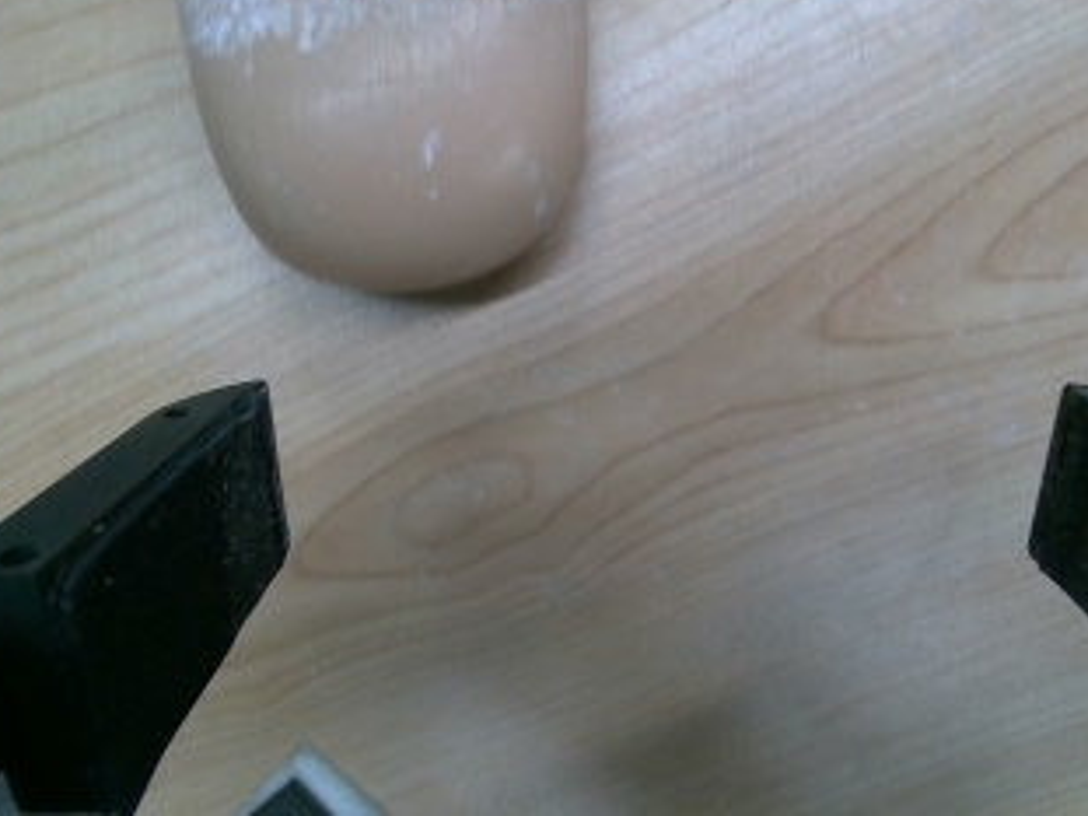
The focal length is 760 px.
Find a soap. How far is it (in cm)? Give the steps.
Pixel: (390, 89)
Endpoints: (208, 133), (582, 133)
Span in pixels = 582 - 208 = 374 px
Actual span: about 5.2 cm
Distance from the camera = focal length * actual span / span in pixels = 760 * 5.2 / 374 = 10.6 cm
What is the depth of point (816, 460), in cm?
13.0
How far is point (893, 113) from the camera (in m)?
0.12
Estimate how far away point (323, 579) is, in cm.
13.4
